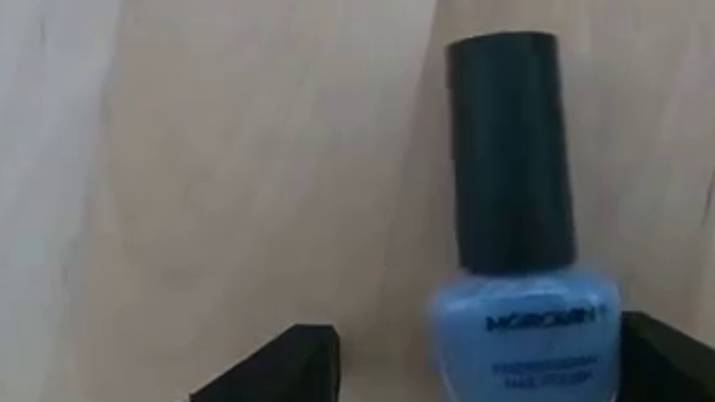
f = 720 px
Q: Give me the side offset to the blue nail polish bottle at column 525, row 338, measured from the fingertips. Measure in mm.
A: 4 mm to the right
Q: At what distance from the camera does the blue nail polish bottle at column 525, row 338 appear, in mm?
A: 88 mm
